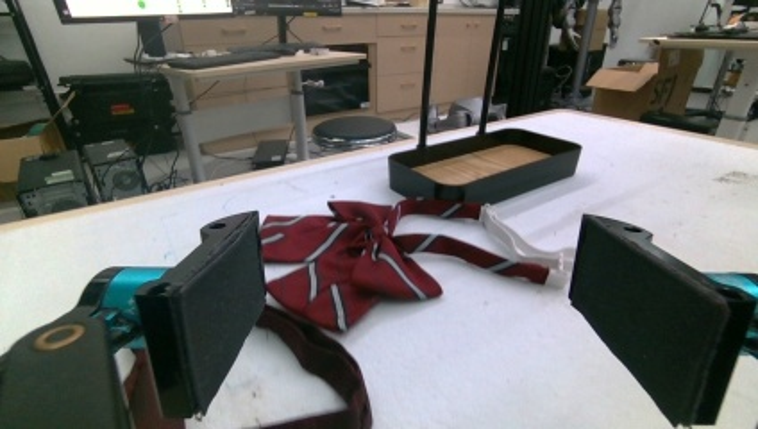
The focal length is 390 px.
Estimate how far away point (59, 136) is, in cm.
218.9
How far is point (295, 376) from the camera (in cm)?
18.7
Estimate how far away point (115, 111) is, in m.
2.29
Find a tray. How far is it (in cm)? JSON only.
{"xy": [453, 167], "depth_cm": 41.3}
